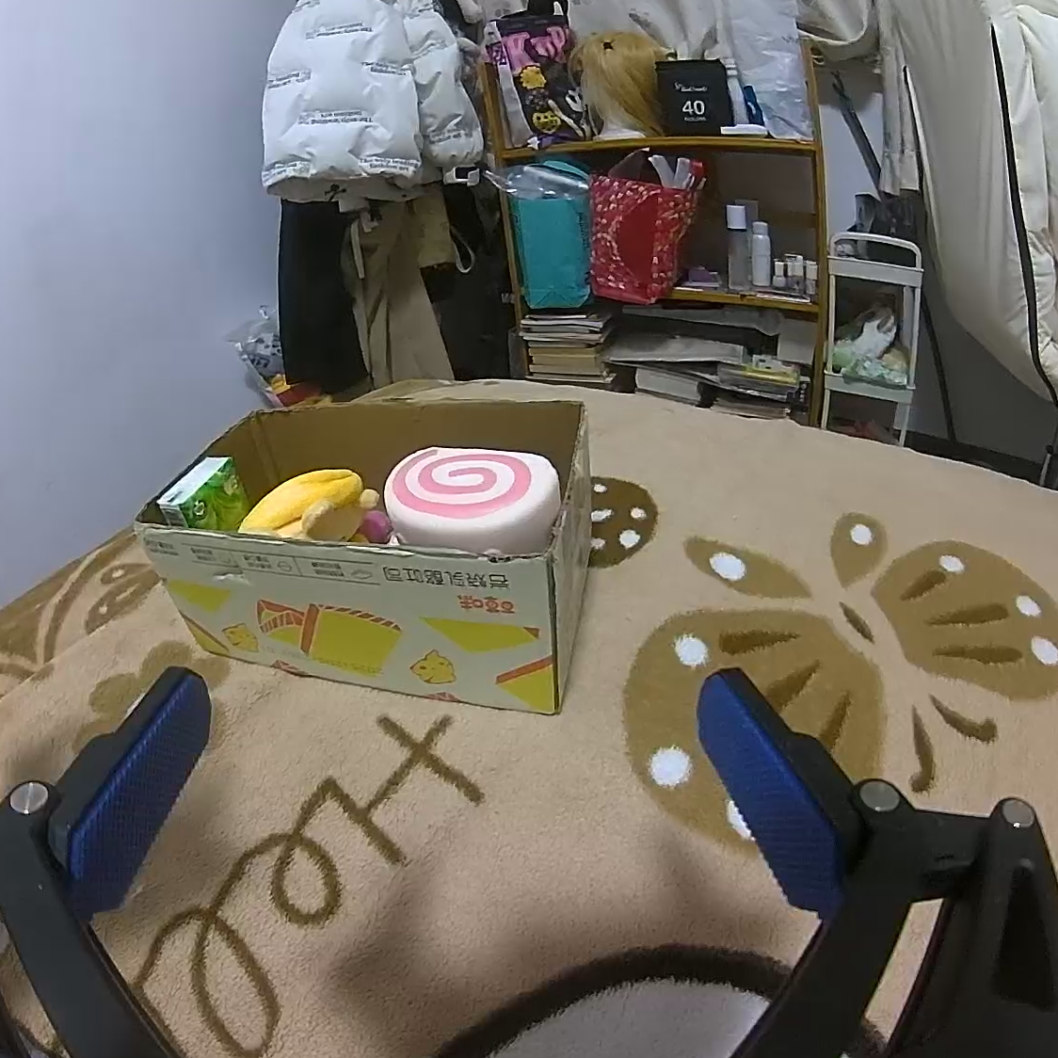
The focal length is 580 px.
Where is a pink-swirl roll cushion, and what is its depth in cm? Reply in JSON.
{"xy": [480, 503], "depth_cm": 24.2}
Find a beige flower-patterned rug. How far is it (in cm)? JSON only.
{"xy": [386, 898], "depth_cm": 21.3}
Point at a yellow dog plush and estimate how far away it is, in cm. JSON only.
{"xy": [323, 506], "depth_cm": 29.5}
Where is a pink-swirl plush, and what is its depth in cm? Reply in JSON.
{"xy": [433, 481], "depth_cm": 26.1}
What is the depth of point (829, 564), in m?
0.342
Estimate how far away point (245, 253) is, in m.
1.304
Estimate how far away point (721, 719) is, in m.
0.095
